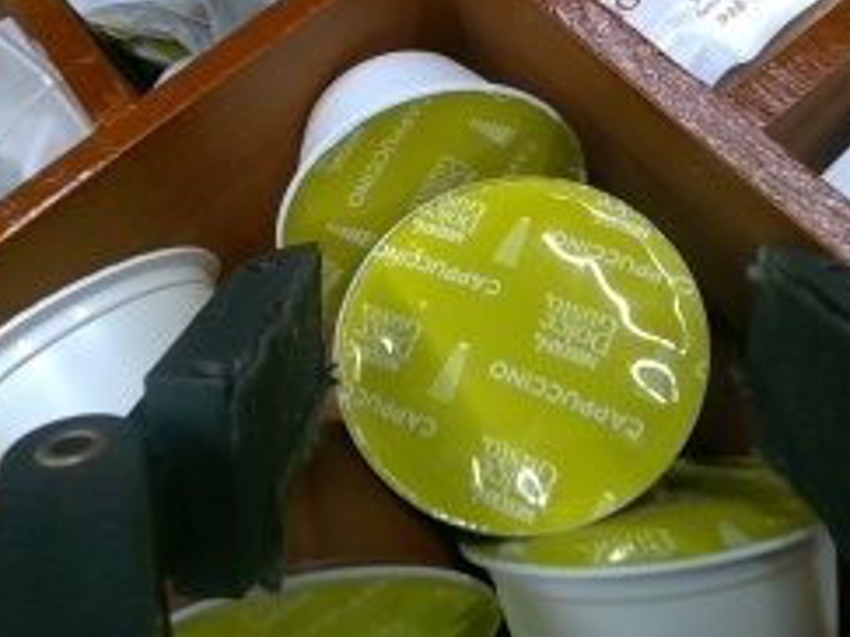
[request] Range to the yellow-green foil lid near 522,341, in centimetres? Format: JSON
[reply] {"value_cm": 10.3}
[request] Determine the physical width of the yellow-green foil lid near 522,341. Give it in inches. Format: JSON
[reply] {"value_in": 1.7}
